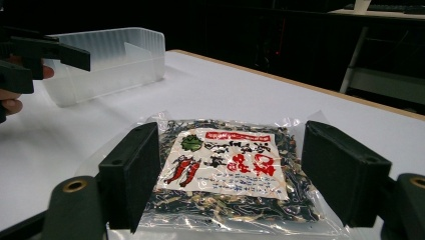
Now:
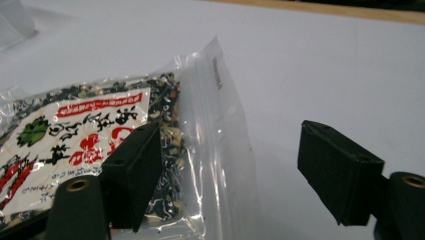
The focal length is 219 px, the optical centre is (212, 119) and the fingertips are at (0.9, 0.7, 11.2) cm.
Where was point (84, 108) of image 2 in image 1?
[226, 136]
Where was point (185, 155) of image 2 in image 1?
[312, 184]
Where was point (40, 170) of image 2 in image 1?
[206, 168]
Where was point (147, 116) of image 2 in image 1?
[278, 152]
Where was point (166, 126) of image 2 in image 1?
[293, 162]
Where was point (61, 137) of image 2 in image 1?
[215, 151]
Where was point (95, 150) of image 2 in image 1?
[244, 165]
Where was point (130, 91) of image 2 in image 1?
[259, 133]
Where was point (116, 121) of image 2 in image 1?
[255, 150]
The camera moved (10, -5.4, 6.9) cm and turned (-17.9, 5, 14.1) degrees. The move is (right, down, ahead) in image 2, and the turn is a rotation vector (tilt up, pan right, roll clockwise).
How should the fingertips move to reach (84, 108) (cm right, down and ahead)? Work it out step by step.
Match in image 1: (226, 136)
Lens distortion: small
Without the rotation = (226, 136) rotated by (17.9, -5, -14.1) degrees = (202, 66)
Disparity in x = 202 - 84 = 118 px
Pixels from centre = 202 - 212 = -10 px
Depth = (focal length · move right - pixels from centre · move ahead) / disparity = (219 · 10 - (-10) · 6.9) / 118 = (2190 - (-69)) / 118 = 2259 / 118 = 19.1 cm
Right of the camera = (x - centre x) · depth / focal length = (84 - 212) · 19.1 / 219 = -11.2 cm
Down from the camera = (y - centre y) · depth / focal length = (108 - 119) · 19.1 / 219 = -1.0 cm
Offset = (right, down, depth) - fingertips = (-11.2, -1.0, 19.1) - (0.9, 0.7, 11.2) = (-12.1, -1.7, 7.9) cm
Between the fingers? no
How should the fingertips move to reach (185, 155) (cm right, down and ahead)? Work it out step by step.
Match in image 1: (312, 184)
Lens distortion: small
Without the rotation = (312, 184) rotated by (17.9, -5, -14.1) degrees = (291, 91)
Disparity in x = 291 - 185 = 106 px
Pixels from centre = 291 - 212 = 79 px
Depth = (focal length · move right - pixels from centre · move ahead) / disparity = (219 · 10 - 79 · 6.9) / 106 = (2190 - 545.1) / 106 = 1644.9 / 106 = 15.5 cm
Right of the camera = (x - centre x) · depth / focal length = (185 - 212) · 15.5 / 219 = -1.9 cm
Down from the camera = (y - centre y) · depth / focal length = (155 - 119) · 15.5 / 219 = 2.5 cm
Offset = (right, down, depth) - fingertips = (-1.9, 2.5, 15.5) - (0.9, 0.7, 11.2) = (-2.8, 1.8, 4.3) cm
Between the fingers? no
